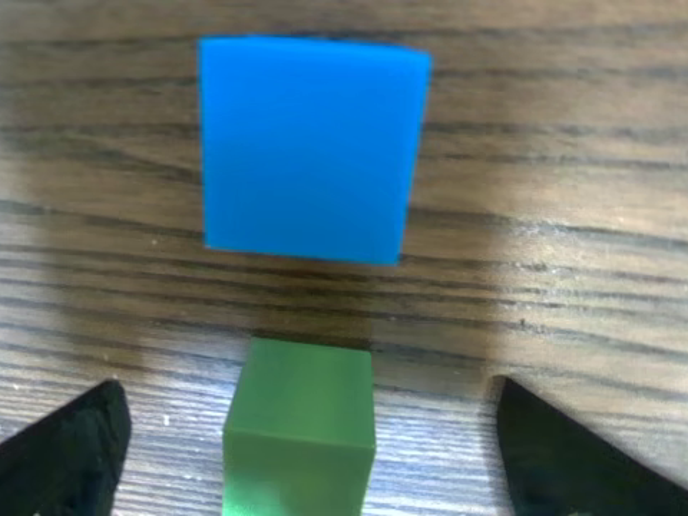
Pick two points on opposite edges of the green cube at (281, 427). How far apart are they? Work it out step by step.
Physical size ≈ 2.6 cm
Edge pixels: (224, 427), (374, 427)
Size in pixels = 374 - 224 = 150 px
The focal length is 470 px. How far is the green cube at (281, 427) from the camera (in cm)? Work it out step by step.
Depth = focal length * physical size / size in pixels = 470 * 2.6 / 150 = 8.1 cm
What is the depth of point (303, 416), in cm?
8.3
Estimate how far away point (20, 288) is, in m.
0.103
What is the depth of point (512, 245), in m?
0.089
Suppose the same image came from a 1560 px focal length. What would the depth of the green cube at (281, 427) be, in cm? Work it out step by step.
Depth = focal length * physical size / size in pixels = 1560 * 2.6 / 150 = 27.0 cm
